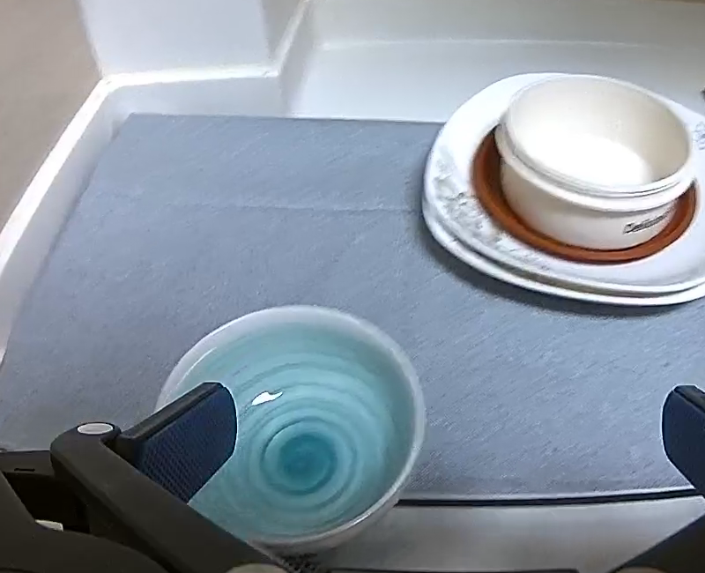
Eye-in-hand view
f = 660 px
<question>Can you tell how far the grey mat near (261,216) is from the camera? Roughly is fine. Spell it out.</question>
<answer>Forty-four centimetres.</answer>
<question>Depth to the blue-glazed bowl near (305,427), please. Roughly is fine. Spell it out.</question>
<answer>Thirty-three centimetres.</answer>
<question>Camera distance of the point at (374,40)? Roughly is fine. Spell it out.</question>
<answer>Fifty-nine centimetres.</answer>
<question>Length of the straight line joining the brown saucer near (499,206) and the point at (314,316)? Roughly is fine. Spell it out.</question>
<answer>Fourteen centimetres.</answer>
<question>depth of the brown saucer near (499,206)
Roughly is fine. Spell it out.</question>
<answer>Thirty-nine centimetres.</answer>
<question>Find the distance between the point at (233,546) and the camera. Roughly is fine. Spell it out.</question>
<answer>Seven centimetres.</answer>
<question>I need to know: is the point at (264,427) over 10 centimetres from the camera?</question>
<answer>Yes.</answer>
